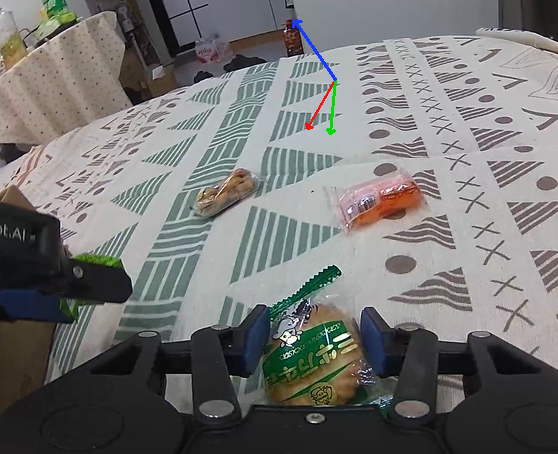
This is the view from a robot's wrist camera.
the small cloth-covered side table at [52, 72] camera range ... 0.678 meters.
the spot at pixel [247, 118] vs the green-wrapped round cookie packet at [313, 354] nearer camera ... The green-wrapped round cookie packet at [313, 354].
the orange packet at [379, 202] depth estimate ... 0.201 meters.
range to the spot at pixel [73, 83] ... 0.724 meters.
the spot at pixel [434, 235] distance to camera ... 0.185 meters.
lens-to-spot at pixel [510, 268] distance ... 0.150 meters.
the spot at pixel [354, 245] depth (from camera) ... 0.197 meters.
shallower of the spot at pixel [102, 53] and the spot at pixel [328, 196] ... The spot at pixel [328, 196].
